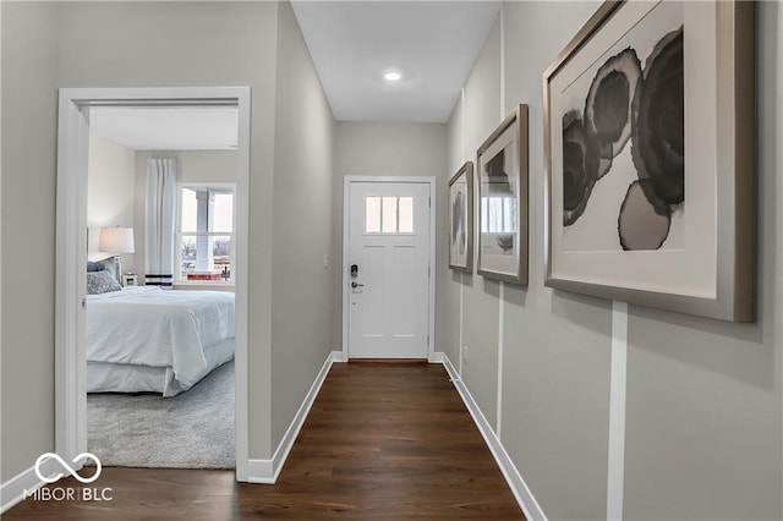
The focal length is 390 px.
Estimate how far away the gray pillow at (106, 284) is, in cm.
410.2
